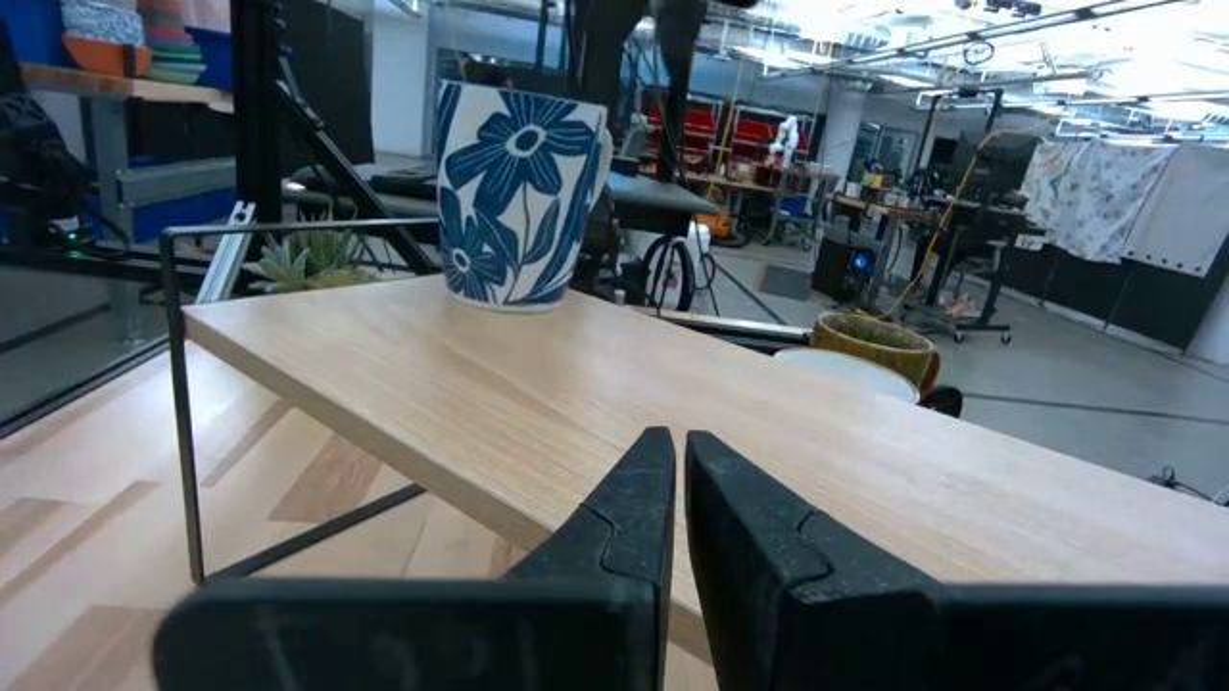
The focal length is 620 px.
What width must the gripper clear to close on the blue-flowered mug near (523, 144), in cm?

7.5 centimetres

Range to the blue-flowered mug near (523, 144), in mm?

289 millimetres

